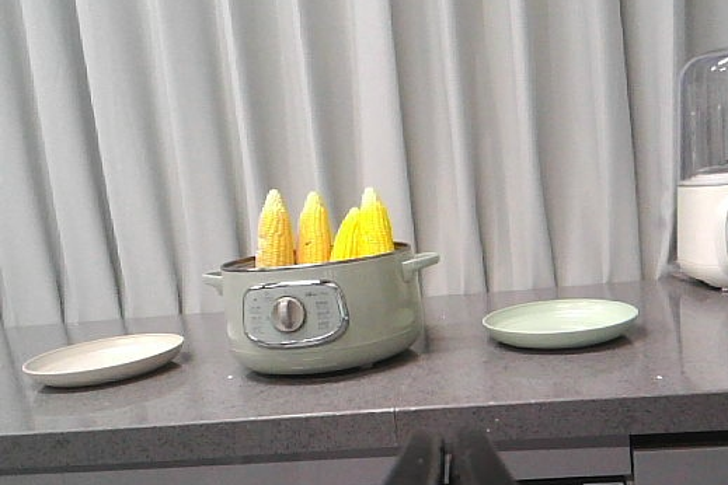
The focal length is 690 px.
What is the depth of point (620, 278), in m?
1.27
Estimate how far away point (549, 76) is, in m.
1.22
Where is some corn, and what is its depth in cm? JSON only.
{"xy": [313, 240], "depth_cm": 94.0}
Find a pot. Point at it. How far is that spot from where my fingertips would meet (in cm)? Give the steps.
Where the fingertips would meet: at (448, 482), depth ≈ 12.0 cm
Pot: at (334, 316), depth ≈ 77.3 cm
Forward = object depth − fingertip depth = 77.3 − 12.0 = 65.3 cm
Right of the fingertips ≈ -12.6 cm
Down from the fingertips ≈ -2.2 cm
Distance = √(forward² + right² + down²) = √(65.3² + (-12.6)² + (-2.2)²) = 66.5 cm
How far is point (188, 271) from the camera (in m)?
1.36
